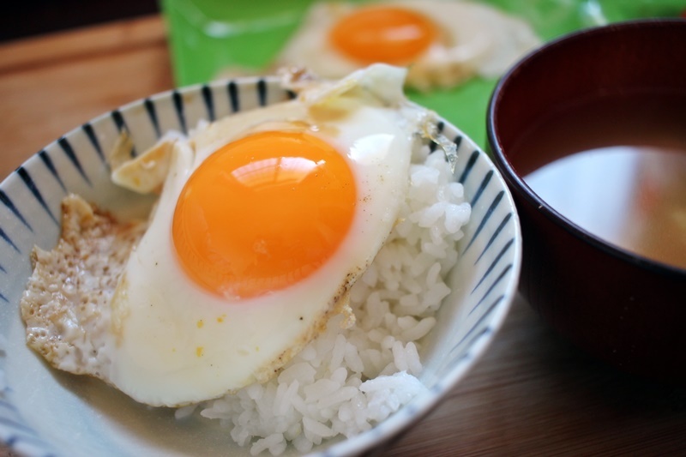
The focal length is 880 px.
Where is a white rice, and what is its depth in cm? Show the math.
Position in the image: (372, 344)
Opposite edges: (256, 454), (462, 189)
Span in pixels = √((462 − 256)² + (454 − 189)²) = 336 px
Physical span ≈ 7.3 cm
Depth = focal length × physical span / span in pixels = 880 × 7.3 / 336 = 19.1 cm
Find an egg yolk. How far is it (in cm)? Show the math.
Position in the image: (263, 213)
Opposite edges: (181, 263), (346, 162)
Span in pixels = √((346 − 181)² + (263 − 162)²) = 193 px
Physical span ≈ 4.1 cm
Depth = focal length × physical span / span in pixels = 880 × 4.1 / 193 = 18.7 cm
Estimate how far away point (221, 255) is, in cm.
18.6
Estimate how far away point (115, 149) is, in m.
0.223
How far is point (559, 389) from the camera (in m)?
0.204
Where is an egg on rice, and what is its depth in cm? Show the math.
Position in the image: (264, 267)
Opposite edges: (48, 359), (460, 184)
Span in pixels = √((460 − 48)² + (359 − 184)²) = 448 px
Physical span ≈ 9.7 cm
Depth = focal length × physical span / span in pixels = 880 × 9.7 / 448 = 19.1 cm
